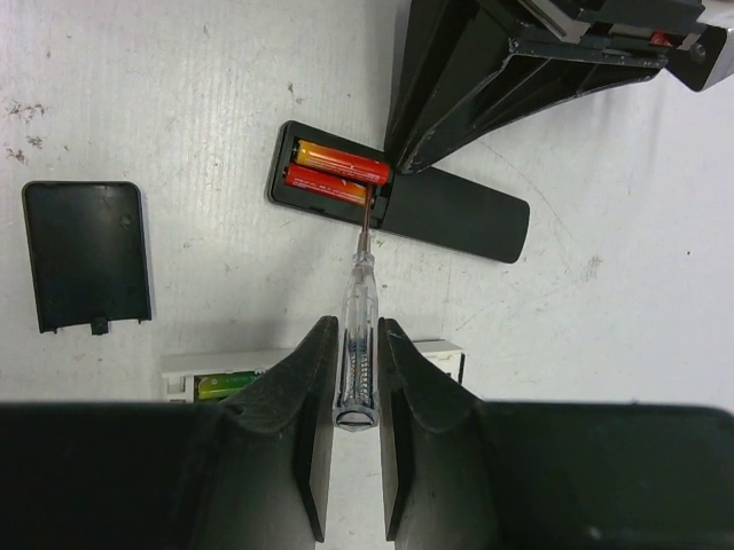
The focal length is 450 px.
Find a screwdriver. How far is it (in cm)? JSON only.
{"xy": [357, 304], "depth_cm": 14.8}
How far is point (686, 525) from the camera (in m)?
0.03
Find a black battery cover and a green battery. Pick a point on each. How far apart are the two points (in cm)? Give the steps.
Black battery cover: at (87, 254), depth ~ 17.1 cm
Green battery: at (224, 385), depth ~ 18.7 cm
Gap in the image plane ~ 7.2 cm
Depth gap = 18.7 - 17.1 = 1.6 cm
Straight-line distance = sqrt(gap in the image plane**2 + depth gap**2) = sqrt(7.2**2 + 1.6**2) = 7.4 cm
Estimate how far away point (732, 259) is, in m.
0.40
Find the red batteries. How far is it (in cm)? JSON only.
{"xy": [326, 182], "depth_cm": 20.3}
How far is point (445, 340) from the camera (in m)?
0.26
